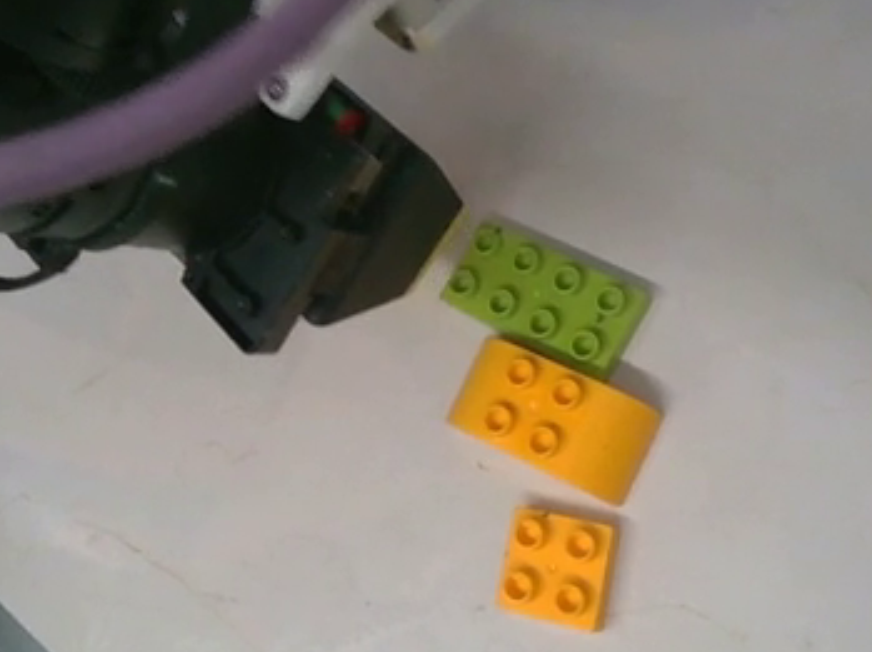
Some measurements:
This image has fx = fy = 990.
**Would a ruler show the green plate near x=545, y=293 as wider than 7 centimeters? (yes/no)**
No

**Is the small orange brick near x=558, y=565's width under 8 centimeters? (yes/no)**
Yes

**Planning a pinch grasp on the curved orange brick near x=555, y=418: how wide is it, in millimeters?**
About 31 millimeters

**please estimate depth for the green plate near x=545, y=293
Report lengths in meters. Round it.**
About 0.32 meters

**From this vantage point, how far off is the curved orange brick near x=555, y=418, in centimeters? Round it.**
About 30 centimeters

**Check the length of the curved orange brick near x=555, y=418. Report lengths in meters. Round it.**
About 0.06 meters

